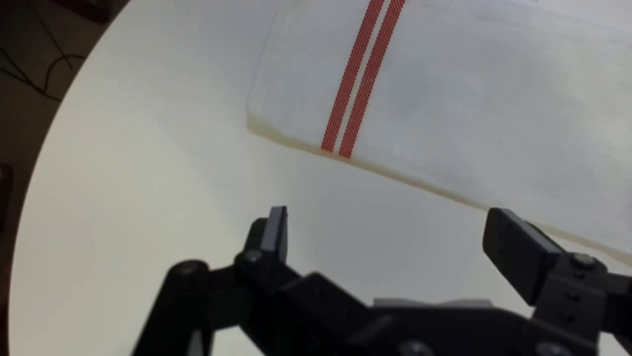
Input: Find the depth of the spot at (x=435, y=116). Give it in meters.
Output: Approximately 0.273 m.
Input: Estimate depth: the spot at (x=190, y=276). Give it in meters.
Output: The depth is 0.102 m.
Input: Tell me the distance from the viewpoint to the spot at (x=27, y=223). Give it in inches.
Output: About 13.5 in from the camera.
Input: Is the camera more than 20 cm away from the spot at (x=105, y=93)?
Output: yes
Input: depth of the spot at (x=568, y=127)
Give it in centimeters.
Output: It's about 25.8 cm away.
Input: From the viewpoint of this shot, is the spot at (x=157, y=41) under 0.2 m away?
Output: no
